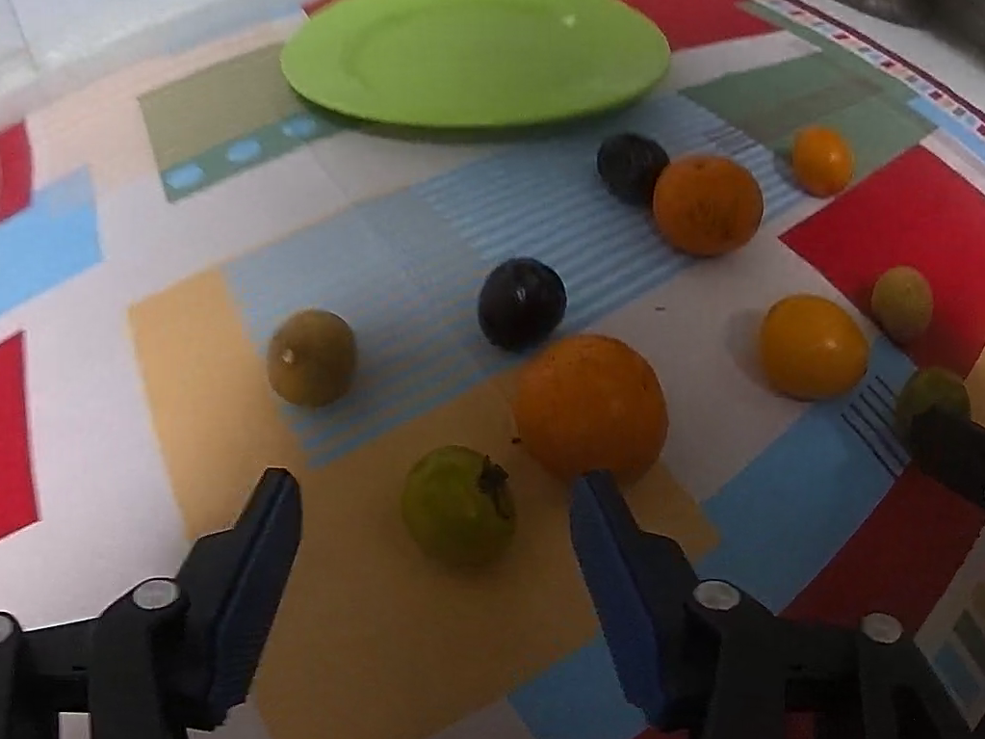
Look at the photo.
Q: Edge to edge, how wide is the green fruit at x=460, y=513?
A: Edge to edge, the green fruit at x=460, y=513 spans 0.026 m.
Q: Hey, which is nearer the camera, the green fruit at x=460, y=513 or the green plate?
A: In the comparison between the green fruit at x=460, y=513 and the green plate, the closer to the camera is the green fruit.
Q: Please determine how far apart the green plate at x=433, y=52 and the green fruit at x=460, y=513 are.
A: Straight-line distance, the green plate at x=433, y=52 to the green fruit at x=460, y=513: 0.273 m.
